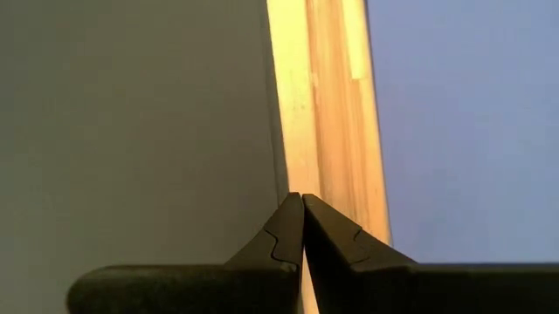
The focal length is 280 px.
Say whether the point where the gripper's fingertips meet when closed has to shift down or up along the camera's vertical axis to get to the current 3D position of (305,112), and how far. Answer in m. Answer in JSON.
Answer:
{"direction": "up", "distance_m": 0.038}

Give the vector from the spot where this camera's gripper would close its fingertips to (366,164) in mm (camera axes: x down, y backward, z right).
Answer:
(-15, -18, 29)

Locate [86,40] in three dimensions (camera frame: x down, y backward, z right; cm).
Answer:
(-5.2, -12.6, -8.6)

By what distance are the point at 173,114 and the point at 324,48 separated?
75mm

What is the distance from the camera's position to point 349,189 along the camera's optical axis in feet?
0.41

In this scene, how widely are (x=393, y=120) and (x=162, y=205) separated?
0.11 metres

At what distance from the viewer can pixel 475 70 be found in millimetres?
133

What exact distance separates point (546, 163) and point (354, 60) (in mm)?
101

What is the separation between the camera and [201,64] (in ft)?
0.42

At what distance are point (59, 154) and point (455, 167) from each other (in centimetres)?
17.5

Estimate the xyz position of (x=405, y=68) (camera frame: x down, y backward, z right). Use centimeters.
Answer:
(-4.1, -13.2, 6.0)

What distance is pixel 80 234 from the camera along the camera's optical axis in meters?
0.12

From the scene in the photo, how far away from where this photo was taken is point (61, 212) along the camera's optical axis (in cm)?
11.8

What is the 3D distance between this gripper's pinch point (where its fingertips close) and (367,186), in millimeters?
34

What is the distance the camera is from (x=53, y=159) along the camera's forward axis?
12.0 cm

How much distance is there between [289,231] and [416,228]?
80 mm

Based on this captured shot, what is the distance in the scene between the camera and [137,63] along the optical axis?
0.13 m

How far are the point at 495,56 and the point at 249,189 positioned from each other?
0.13m

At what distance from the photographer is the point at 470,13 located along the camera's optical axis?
0.446 feet

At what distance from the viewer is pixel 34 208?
0.12 metres

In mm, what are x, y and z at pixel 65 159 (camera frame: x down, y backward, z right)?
(1, -120, -91)

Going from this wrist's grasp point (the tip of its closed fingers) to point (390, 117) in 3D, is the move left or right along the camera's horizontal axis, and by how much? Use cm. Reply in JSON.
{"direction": "right", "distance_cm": 4.1}
